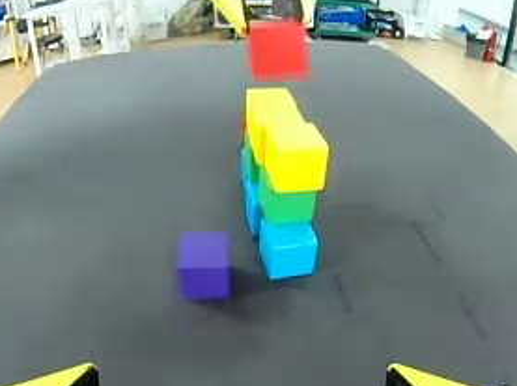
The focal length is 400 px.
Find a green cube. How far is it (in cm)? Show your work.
Position in the image: (279, 207)
Edge pixels: (260, 195), (316, 195)
Size in the image = 316 − 260 = 56 px
Actual size ≈ 3.4 cm
Depth = focal length × actual size / size in the image = 400 × 3.4 / 56 = 24.3 cm
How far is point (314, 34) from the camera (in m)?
3.644
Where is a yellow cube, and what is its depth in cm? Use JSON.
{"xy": [295, 148], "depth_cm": 21.3}
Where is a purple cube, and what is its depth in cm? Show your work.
Position in the image: (204, 250)
Edge pixels: (204, 232), (204, 299)
Size in the image = 299 − 232 = 67 px
Actual size ≈ 4.1 cm
Depth = focal length × actual size / size in the image = 400 × 4.1 / 67 = 24.5 cm
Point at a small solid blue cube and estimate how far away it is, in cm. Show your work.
Position in the image: (288, 245)
Edge pixels: (289, 224), (289, 276)
Size in the image = 276 − 224 = 52 px
Actual size ≈ 3.4 cm
Depth = focal length × actual size / size in the image = 400 × 3.4 / 52 = 26.2 cm
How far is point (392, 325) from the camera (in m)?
0.229
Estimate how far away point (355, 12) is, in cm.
367.7
